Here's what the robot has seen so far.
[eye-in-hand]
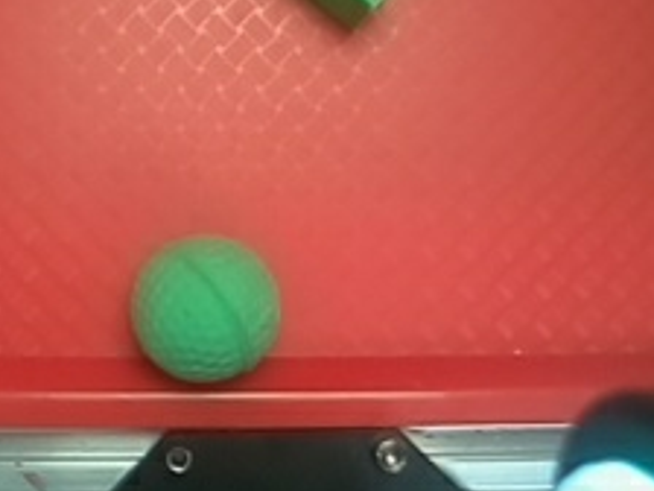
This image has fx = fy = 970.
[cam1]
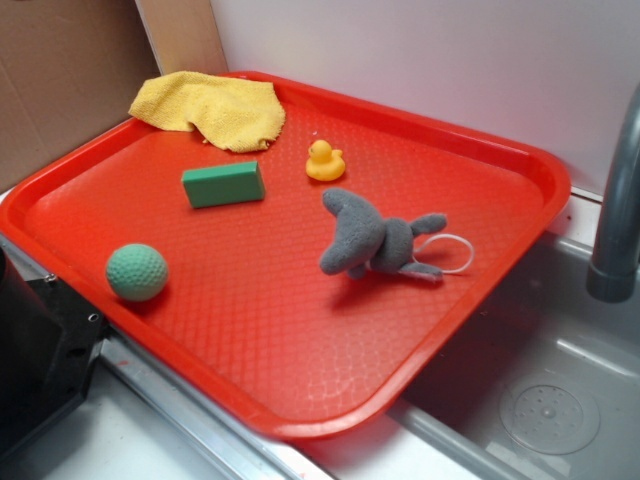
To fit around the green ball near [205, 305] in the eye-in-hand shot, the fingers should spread 38 mm.
